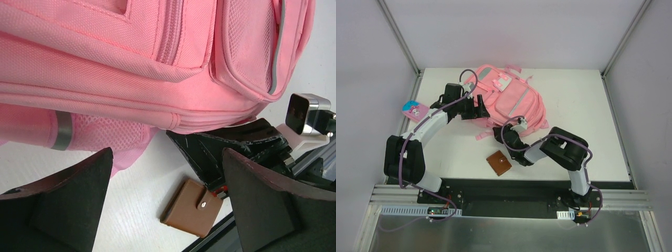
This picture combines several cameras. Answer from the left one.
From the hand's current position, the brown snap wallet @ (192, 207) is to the right.
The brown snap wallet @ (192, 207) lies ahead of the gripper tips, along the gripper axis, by 0.034 m.
